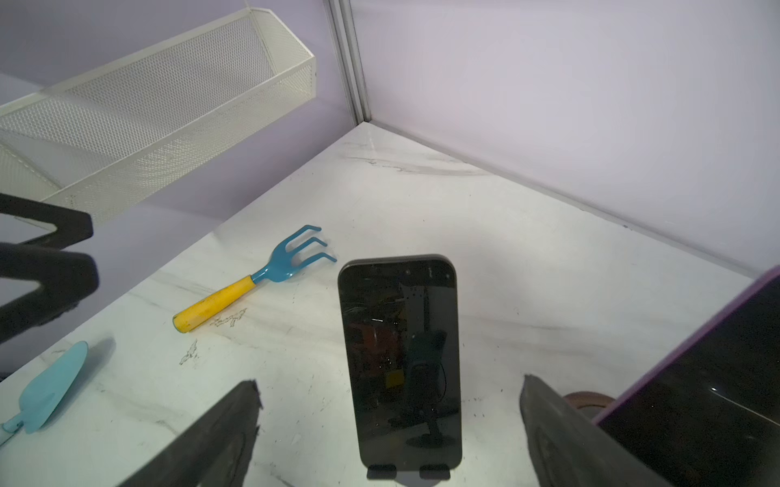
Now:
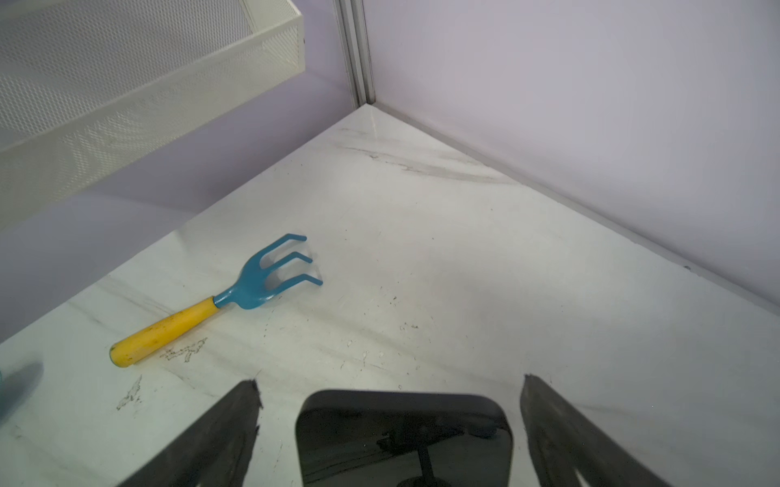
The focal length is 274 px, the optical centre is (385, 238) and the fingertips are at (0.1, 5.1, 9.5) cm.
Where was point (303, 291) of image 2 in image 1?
[322, 267]
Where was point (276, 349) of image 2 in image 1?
[303, 311]
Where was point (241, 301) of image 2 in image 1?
[273, 277]
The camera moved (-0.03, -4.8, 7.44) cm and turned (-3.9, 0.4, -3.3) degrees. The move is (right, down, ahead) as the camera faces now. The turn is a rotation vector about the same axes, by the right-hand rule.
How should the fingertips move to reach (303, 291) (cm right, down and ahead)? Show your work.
In image 1: (322, 267)
Lens distortion: small
Without the rotation = (322, 267) rotated by (3.9, -0.4, 3.3) degrees = (319, 245)
Parallax in y = 245 - 291 = -46 px
Pixels from centre = 245 - 238 = 7 px
Depth = (focal length * move down - pixels from centre * move ahead) / parallax = (274 * (-4.8) - 7 * 7.44) / (-46) = (-1315.2 - 52.08) / (-46) = -1367.28 / (-46) = 29.7 cm
Right of the camera ~ -8.9 cm
Down from the camera ~ 5.4 cm
From the fingertips = (right, down, depth) - fingertips = (-8.9, 5.4, 29.7) - (0.1, 5.1, 9.5) = (-9.0, 0.3, 20.2) cm
Is that point where the fingertips would close? no
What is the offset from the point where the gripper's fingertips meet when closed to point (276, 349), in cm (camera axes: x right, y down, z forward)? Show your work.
In image 1: (303, 311)
Lens distortion: small
Without the rotation = (303, 311) rotated by (3.9, -0.4, 3.3) degrees = (299, 287)
Parallax in y = 287 - 349 = -62 px
Pixels from centre = 287 - 238 = 49 px
Depth = (focal length * move down - pixels from centre * move ahead) / parallax = (274 * (-4.8) - 49 * 7.44) / (-62) = (-1315.2 - 364.56) / (-62) = -1679.76 / (-62) = 27.1 cm
Right of the camera ~ -10.8 cm
Down from the camera ~ 10.3 cm
From the fingertips = (right, down, depth) - fingertips = (-10.8, 10.3, 27.1) - (0.1, 5.1, 9.5) = (-10.9, 5.2, 17.6) cm
Is that point where the fingertips would close? no
